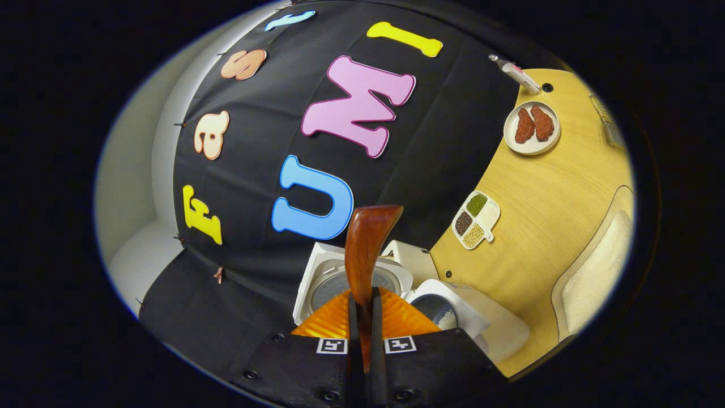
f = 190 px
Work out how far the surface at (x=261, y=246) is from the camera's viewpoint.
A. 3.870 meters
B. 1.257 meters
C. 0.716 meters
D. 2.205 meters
C.
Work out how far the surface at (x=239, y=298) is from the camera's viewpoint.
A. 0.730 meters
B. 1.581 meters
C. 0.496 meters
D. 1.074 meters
A.
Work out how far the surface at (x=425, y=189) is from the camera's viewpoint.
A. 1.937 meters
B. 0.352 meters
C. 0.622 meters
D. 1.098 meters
C.
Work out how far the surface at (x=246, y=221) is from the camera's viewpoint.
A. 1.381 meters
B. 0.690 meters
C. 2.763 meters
B.
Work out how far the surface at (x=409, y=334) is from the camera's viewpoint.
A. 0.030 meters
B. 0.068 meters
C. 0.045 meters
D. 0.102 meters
B.
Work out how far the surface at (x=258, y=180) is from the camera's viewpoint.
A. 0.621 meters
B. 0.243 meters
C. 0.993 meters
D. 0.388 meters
A.
